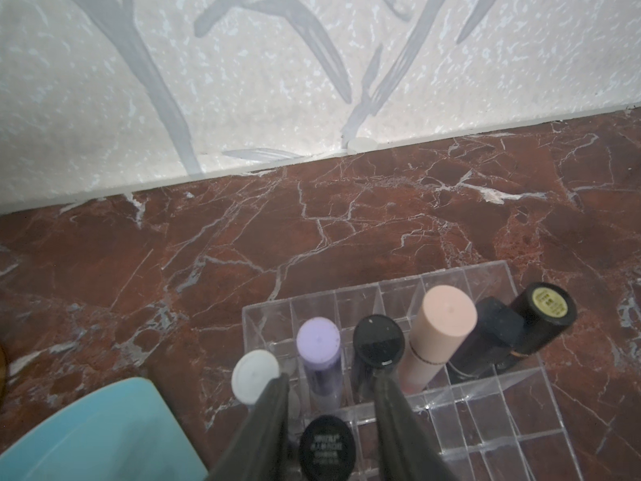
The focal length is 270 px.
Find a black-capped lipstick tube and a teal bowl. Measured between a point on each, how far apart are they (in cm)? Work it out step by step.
Black-capped lipstick tube: pixel (326, 447), depth ≈ 9.5 cm
Teal bowl: pixel (90, 437), depth ≈ 16.9 cm
Gap in the image plane ≈ 15.6 cm
Depth gap = 16.9 - 9.5 = 7.4 cm
Straight-line distance = √(gap in the image plane² + depth gap²) = √(15.6² + 7.4²) = 17.3 cm
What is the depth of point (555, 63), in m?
0.353
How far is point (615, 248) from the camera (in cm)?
24.0
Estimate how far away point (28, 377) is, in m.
0.197
